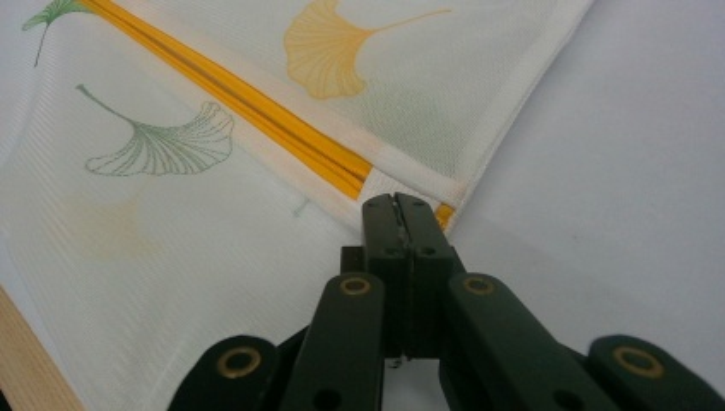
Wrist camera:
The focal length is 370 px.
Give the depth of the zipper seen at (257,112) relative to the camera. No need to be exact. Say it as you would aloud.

one hundred thirty-four millimetres

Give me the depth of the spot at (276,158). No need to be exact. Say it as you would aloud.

one hundred twenty-two millimetres

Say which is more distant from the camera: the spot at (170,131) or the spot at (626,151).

the spot at (170,131)

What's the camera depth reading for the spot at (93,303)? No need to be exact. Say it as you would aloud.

one hundred eighteen millimetres

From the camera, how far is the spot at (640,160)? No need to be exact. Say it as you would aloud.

one hundred seven millimetres

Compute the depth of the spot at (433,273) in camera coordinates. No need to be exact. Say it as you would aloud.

seventy-one millimetres

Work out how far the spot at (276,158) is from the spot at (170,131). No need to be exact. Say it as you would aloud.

fifty-six millimetres

